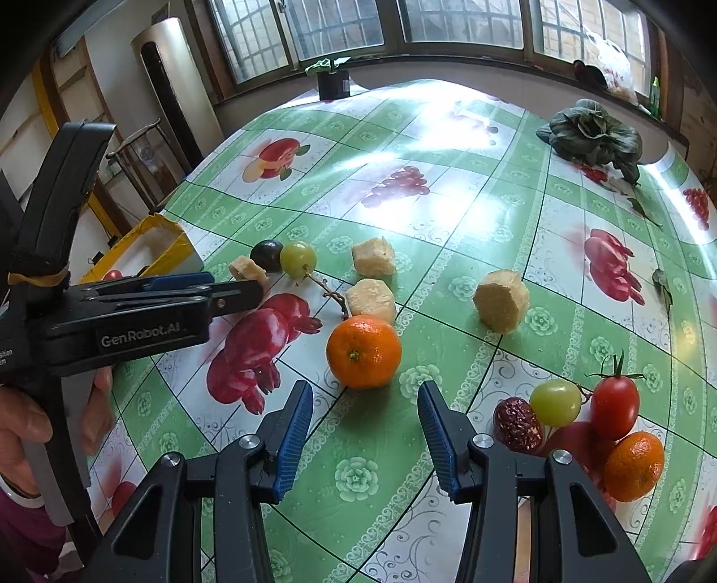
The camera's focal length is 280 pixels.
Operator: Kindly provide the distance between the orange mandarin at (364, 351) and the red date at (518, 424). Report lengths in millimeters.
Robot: Approximately 78 mm.
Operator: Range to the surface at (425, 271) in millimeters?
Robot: I'd say 179 mm.
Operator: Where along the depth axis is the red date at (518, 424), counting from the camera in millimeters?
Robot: It's roughly 101 mm from the lens.
